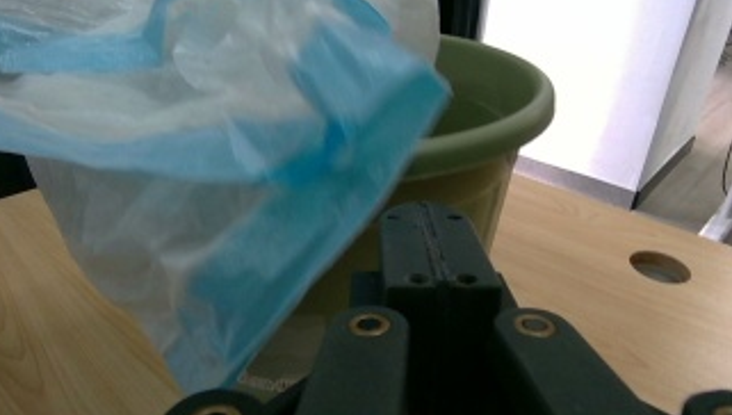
closest between the pot wall at (477, 133) and point (457, 229)	Point (457, 229).
closest between point (685, 128) and point (635, 359)	Point (635, 359).
point (559, 135) camera depth	6.0 feet.
viewer distance to point (667, 208)	5.7 feet.
